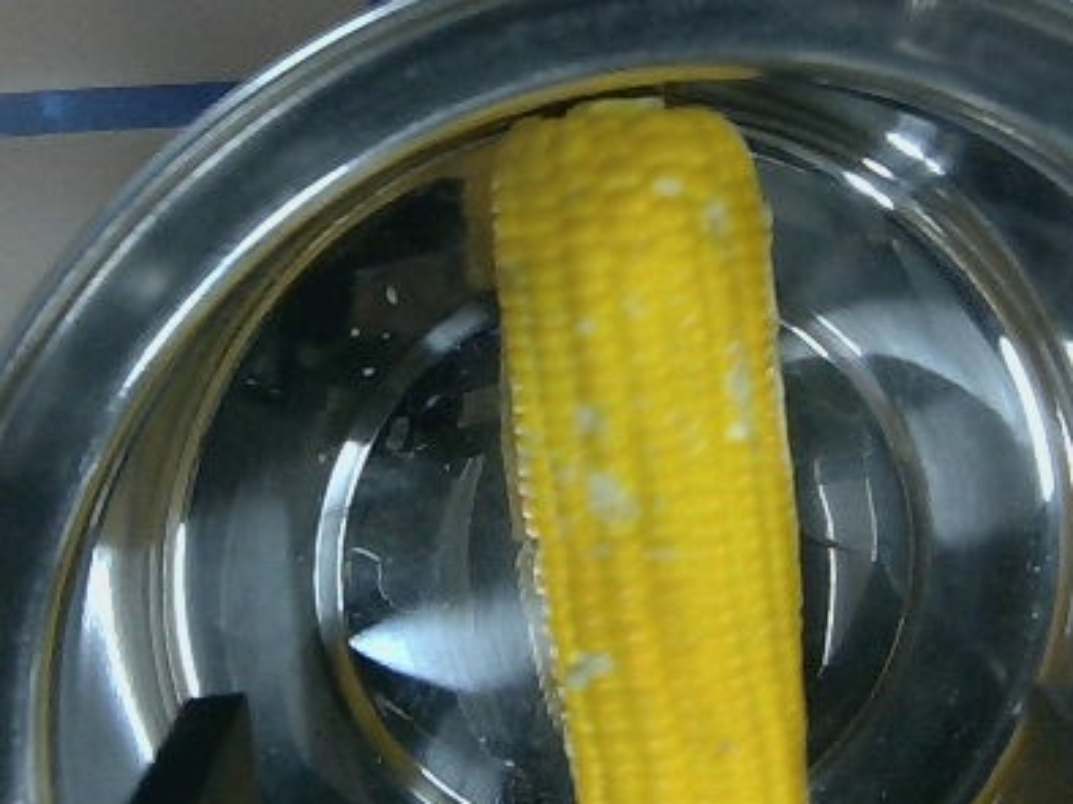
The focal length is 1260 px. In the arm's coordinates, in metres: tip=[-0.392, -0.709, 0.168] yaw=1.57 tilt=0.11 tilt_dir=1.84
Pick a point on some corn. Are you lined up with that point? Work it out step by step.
Corn: pixel (652, 491)
Spot straight below the gripper: (559, 559)
Offset right in the picture ≈ 0.016 m
Offset up in the picture ≈ 0.013 m
Picture right, in the arm's axes = (cos(yaw), sin(yaw)) = (cos(1.57), sin(1.57)) = (0.001, 1.000)
Picture up, in the arm's axes = (-sin(yaw), cos(yaw)) = (-1.000, 0.001)
Move = offset right × picture right + offset up × picture up = 0.016 × (0.001, 1.000) + 0.013 × (-1.000, 0.001) = (-0.013, 0.016) m
Target = tip + move = (-0.392, -0.709) + (-0.013, 0.016) = (-0.405, -0.693) m
Distance to move = √((-0.013)² + 0.016²) = 0.021 m
Lined up (within 0.02 m)? 0.021 ≥ 0.02, so no
